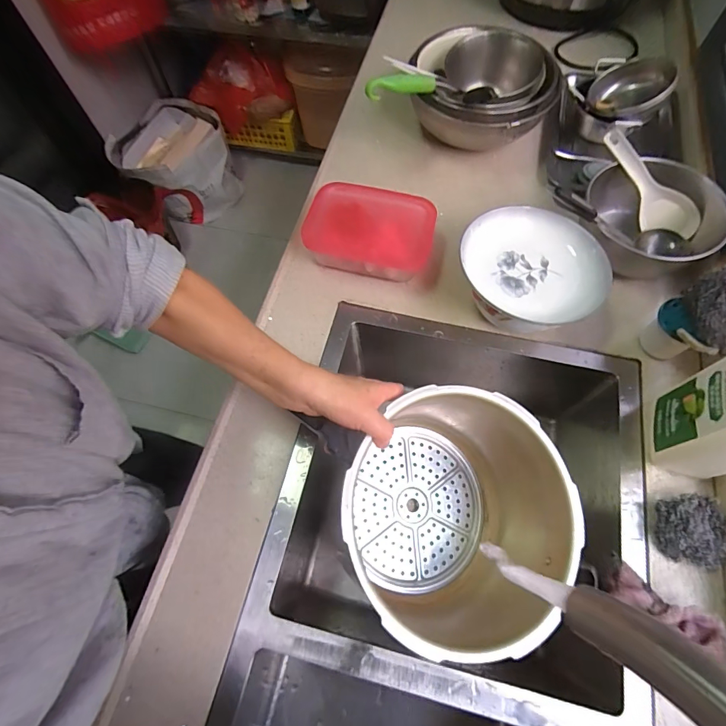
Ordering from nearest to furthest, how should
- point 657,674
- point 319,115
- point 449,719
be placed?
1. point 657,674
2. point 449,719
3. point 319,115

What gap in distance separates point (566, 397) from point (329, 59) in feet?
4.270

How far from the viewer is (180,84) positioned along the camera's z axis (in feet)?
4.671

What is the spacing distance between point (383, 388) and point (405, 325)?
6.84 inches

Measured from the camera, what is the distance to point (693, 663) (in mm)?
140

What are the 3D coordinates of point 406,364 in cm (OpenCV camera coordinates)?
(6.8, 0.3, 62.1)

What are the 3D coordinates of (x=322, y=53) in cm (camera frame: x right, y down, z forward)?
(-13.0, -98.5, 127.5)

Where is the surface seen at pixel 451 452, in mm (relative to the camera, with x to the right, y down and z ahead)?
(128, 130, 577)

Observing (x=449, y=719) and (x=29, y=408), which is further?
(x=449, y=719)

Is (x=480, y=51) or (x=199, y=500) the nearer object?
(x=199, y=500)

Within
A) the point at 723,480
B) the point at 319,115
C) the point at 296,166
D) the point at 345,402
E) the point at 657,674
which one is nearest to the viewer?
the point at 657,674

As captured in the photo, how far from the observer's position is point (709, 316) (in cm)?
43.3

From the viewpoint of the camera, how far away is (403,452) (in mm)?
561

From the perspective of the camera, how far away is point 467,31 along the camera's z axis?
65.3cm

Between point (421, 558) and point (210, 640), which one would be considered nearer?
point (210, 640)

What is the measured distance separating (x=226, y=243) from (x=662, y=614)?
64.98 inches

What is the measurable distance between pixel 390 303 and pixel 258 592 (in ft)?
1.274

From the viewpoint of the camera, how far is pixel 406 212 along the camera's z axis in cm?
56.2

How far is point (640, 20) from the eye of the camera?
2.567 ft

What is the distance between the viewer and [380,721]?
0.518 metres

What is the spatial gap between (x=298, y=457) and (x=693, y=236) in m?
0.630

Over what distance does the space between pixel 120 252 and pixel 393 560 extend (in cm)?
45.9

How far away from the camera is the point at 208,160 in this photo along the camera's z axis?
4.732 ft
